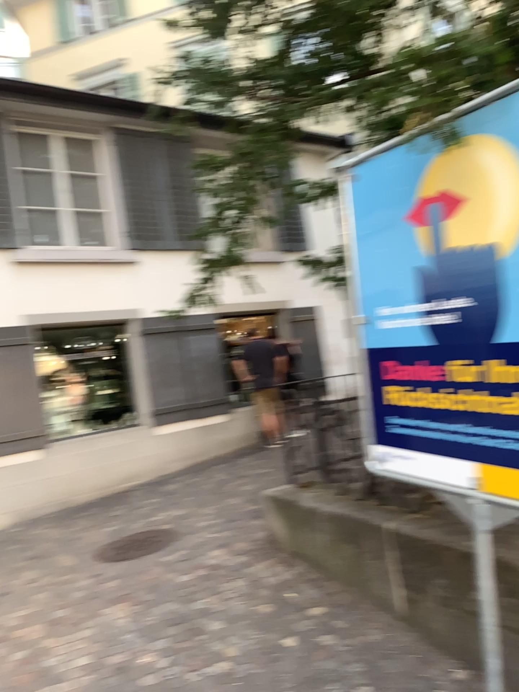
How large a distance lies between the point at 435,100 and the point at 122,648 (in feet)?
10.2

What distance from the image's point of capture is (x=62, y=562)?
186 inches

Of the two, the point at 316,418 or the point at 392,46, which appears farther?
the point at 316,418

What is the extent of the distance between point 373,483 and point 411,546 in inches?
30.7

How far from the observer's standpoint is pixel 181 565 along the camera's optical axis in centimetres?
425

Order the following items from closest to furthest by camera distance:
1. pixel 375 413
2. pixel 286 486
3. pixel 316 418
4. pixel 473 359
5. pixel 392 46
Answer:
pixel 473 359 → pixel 375 413 → pixel 392 46 → pixel 316 418 → pixel 286 486

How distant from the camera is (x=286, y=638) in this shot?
10.2 feet

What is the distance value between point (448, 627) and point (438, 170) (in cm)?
219

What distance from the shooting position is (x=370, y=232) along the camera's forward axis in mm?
2244

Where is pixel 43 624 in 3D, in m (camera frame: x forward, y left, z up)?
(3.63, 1.37, -1.76)

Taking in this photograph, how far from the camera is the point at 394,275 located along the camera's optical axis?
7.07 feet

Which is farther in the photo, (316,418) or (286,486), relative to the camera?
(286,486)

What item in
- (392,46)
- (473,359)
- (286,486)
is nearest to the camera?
(473,359)

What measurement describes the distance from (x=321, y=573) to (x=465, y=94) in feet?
10.1

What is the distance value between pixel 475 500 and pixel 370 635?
59.4 inches

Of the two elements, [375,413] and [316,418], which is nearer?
[375,413]

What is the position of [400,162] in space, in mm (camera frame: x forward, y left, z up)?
(2084, -503, 655)

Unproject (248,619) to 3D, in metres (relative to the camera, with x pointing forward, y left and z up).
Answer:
(3.36, 0.07, -1.60)

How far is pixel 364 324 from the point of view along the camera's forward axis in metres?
2.32

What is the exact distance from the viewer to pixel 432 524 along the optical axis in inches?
118

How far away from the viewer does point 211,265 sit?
10.9 feet

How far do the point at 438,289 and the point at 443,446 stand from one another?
551mm

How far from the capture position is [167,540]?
479 cm
